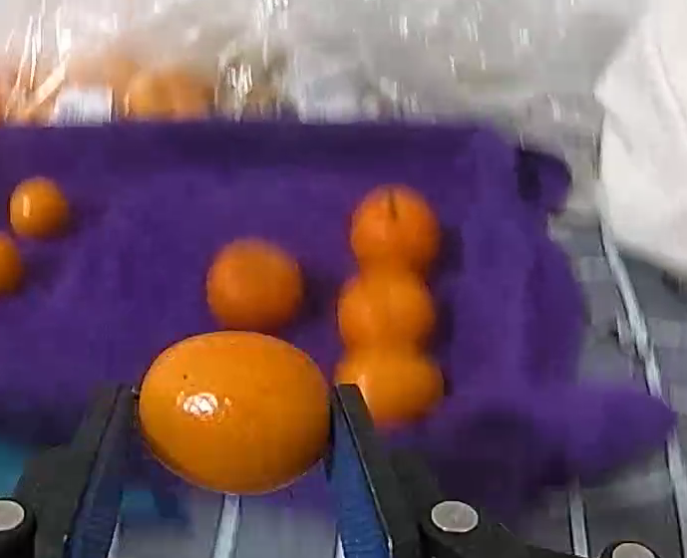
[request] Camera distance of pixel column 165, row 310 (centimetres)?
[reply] roughly 28.3 centimetres
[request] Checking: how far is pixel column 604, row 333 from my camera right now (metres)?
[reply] roughly 0.263 metres
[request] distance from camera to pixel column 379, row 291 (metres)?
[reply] roughly 0.250 metres
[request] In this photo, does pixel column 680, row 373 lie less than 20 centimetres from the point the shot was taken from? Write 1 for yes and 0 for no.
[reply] 0
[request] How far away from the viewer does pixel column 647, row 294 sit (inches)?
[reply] roughly 11.0 inches
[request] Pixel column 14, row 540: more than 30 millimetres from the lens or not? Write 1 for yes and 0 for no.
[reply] 1
